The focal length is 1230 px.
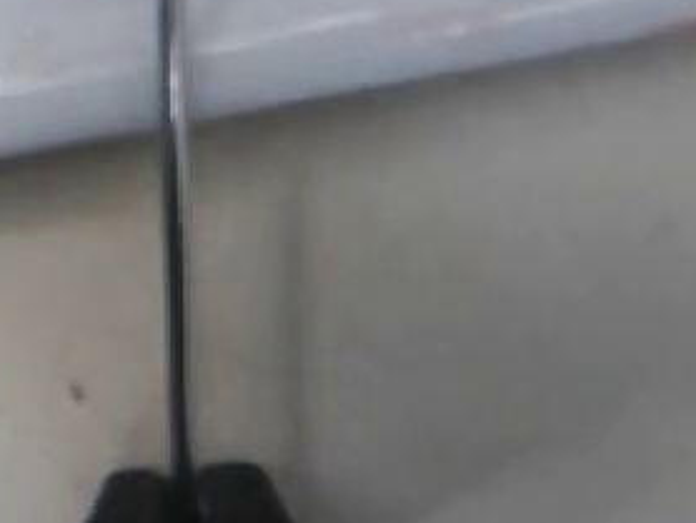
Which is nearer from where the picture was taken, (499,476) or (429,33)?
(429,33)

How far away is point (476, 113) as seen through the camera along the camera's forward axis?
0.116 m

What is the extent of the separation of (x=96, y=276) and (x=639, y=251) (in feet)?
0.169

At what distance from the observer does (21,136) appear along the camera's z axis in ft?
0.340

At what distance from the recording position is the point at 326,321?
0.121 m

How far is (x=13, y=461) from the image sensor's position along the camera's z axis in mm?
124

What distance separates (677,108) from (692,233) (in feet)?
0.040

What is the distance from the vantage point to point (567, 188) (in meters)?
0.119

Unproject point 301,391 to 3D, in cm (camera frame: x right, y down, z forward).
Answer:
(-0.5, 1.3, 12.4)

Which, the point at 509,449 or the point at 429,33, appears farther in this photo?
the point at 509,449

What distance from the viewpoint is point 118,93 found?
4.08 inches

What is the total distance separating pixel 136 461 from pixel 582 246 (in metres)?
0.049

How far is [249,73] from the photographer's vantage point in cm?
10.5

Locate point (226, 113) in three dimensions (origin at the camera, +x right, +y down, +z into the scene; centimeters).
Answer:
(-1.1, -1.3, 10.7)

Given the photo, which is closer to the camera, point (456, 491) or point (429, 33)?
point (429, 33)

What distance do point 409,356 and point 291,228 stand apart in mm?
17

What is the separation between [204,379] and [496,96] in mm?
39

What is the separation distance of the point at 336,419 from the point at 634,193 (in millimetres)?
36

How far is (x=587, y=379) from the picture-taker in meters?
0.125

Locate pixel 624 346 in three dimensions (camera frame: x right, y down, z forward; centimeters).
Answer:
(2.6, 0.8, 12.4)

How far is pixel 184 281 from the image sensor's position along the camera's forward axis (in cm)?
11.9
